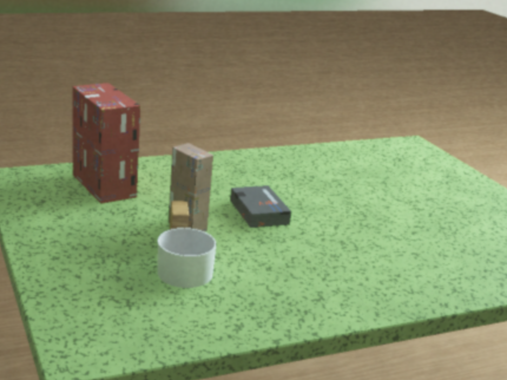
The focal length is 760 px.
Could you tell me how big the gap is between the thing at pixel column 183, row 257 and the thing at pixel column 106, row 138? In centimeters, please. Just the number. 20.6
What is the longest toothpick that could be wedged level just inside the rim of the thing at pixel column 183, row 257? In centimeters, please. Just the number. 7.7
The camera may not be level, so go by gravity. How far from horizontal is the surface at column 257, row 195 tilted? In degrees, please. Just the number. 0
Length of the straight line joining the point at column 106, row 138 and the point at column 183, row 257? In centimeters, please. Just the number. 28.6
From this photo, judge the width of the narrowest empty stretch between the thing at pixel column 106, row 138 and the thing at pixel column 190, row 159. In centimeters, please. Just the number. 9.9
